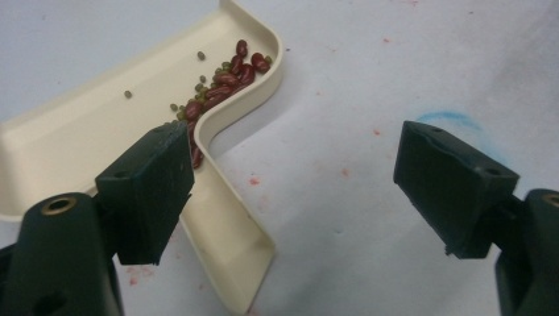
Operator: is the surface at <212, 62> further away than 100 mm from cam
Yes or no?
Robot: Yes
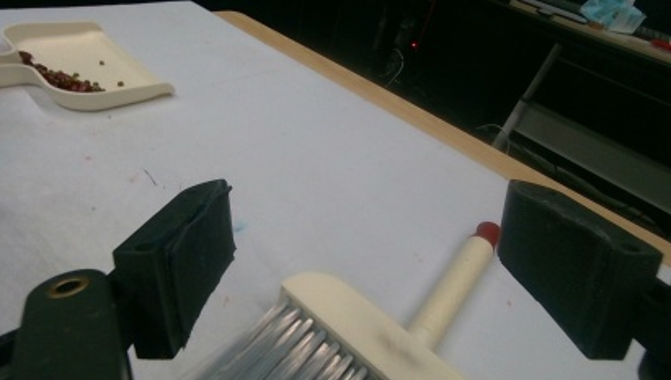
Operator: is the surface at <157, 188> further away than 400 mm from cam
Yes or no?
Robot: No
